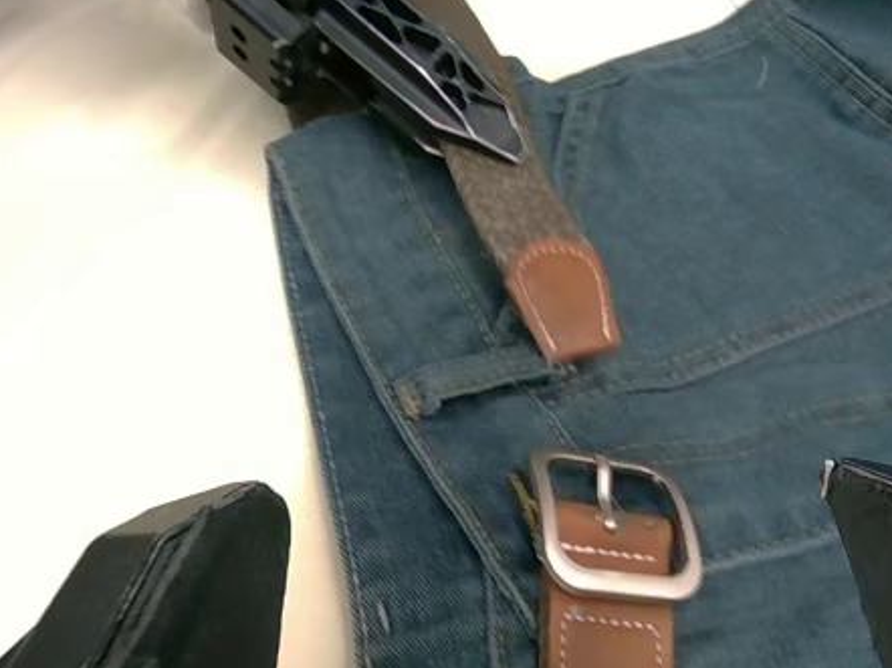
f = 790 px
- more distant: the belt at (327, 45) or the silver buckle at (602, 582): the belt
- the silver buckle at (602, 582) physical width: 3.8 cm
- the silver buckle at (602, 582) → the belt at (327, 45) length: 18.7 cm
